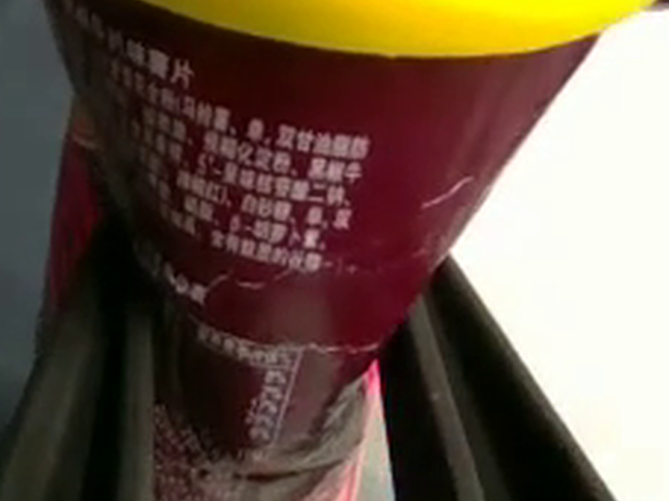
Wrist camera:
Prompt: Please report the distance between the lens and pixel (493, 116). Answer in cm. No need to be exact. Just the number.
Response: 8

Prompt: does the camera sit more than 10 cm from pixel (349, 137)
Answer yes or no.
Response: no

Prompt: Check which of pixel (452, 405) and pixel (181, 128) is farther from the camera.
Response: pixel (452, 405)

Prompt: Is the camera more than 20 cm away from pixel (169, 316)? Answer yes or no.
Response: no

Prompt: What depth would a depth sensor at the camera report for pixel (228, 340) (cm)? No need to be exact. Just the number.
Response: 10

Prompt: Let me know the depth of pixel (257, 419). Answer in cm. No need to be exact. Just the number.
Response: 11

